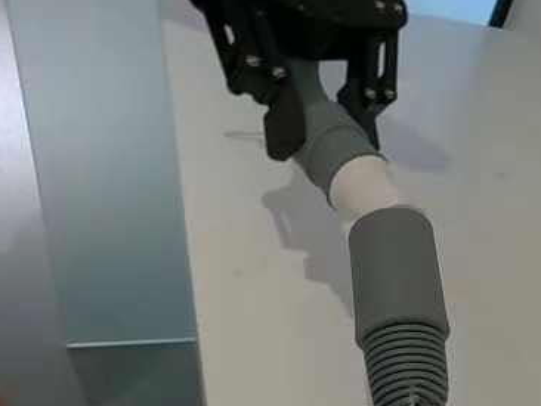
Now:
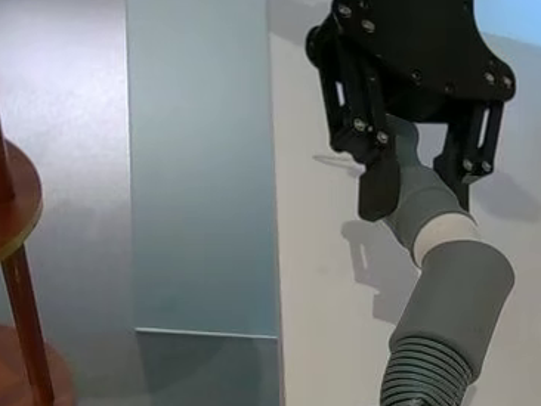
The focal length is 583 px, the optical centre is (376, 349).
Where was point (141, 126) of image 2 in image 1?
[42, 132]
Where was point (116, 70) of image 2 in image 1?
[12, 74]
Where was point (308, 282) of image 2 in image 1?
[226, 282]
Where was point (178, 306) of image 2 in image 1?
[108, 317]
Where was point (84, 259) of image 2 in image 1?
[2, 278]
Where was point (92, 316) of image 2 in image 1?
[17, 338]
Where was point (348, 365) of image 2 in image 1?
[275, 363]
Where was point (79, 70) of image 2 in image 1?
out of view
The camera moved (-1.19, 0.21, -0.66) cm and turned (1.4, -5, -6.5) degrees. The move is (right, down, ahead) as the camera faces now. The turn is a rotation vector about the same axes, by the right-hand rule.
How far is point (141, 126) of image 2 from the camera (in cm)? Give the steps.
Match in image 1: (42, 132)
Lens distortion: small
Without the rotation = (42, 132) rotated by (-1.4, 5, 6.5) degrees = (133, 125)
Disparity in x = 133 - 141 = -8 px, too small to triangulate
Depth ~ 96.5 cm
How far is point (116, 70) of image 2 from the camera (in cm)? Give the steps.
Match in image 1: (12, 74)
Lens distortion: too large to triangulate
Depth ~ 202.2 cm
